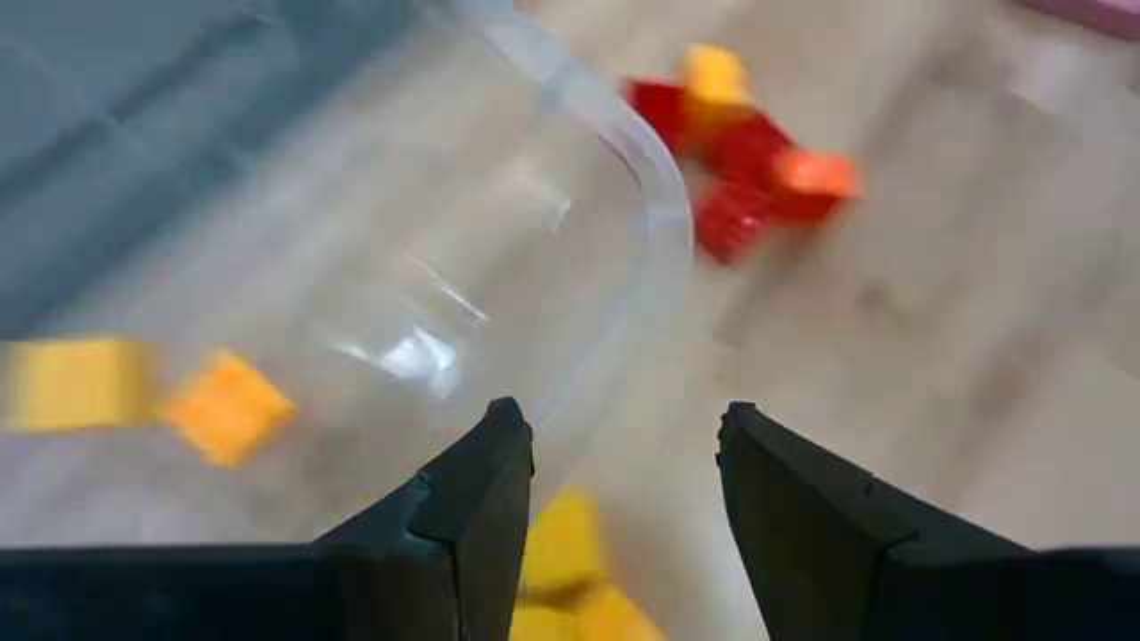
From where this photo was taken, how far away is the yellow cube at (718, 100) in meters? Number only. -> 0.269
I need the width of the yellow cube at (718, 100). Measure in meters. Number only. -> 0.030
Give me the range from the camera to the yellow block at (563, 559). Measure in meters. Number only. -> 0.208
